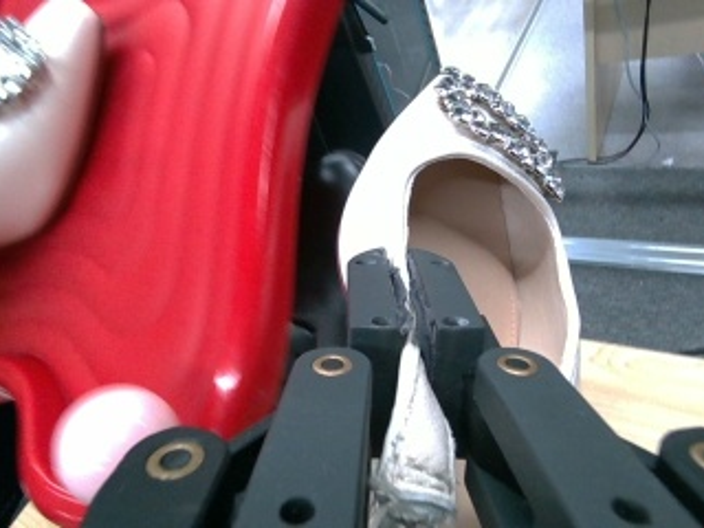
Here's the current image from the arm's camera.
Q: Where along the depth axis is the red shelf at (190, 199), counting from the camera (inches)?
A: 7.3 inches
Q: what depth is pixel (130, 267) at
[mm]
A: 198 millimetres
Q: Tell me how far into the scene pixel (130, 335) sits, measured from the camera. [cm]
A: 19.0 centimetres
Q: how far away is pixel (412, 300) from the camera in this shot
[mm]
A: 96 millimetres
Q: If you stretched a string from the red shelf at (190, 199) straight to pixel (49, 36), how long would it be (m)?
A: 0.108 metres
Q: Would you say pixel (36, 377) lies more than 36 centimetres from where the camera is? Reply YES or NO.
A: NO
